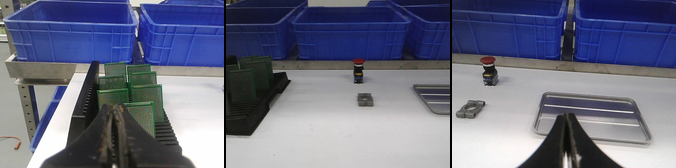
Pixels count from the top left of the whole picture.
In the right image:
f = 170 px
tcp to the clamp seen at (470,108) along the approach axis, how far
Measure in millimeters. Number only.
244
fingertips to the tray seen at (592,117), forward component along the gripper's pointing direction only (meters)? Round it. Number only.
0.23
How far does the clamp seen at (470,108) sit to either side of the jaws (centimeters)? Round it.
left 21
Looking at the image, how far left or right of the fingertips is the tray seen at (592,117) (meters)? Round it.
right 0.06
